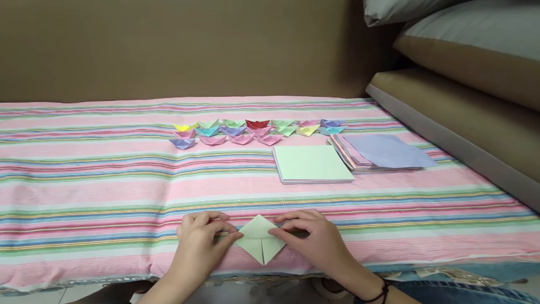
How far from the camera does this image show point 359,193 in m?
0.385

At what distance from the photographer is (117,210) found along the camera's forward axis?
0.882ft

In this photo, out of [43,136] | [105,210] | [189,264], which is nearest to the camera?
[189,264]

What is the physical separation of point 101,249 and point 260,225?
24.8 cm

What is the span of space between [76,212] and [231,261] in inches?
11.28

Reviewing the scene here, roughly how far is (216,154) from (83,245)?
321 mm

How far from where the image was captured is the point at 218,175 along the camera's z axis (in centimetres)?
37.4

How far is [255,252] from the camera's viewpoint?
0.832ft

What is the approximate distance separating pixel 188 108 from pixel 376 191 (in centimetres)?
60.0

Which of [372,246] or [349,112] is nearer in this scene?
[372,246]

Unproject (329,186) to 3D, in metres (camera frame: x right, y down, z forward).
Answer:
(0.115, 0.093, 0.387)

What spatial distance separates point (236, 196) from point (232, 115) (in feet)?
1.229

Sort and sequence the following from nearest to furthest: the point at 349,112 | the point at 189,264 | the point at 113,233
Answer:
the point at 189,264, the point at 113,233, the point at 349,112

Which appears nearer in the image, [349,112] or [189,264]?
[189,264]

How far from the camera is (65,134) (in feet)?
1.391

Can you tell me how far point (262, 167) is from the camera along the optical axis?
41.3cm

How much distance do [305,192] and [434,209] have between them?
22.6 centimetres

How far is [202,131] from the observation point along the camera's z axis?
1.603 feet

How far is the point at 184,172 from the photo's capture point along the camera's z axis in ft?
1.230

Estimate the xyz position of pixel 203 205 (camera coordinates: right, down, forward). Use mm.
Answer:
(-125, 132, 319)

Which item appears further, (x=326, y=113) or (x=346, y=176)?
(x=326, y=113)

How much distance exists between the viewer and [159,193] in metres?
0.321

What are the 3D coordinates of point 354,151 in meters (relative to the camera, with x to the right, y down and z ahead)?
(0.177, 0.003, 0.449)
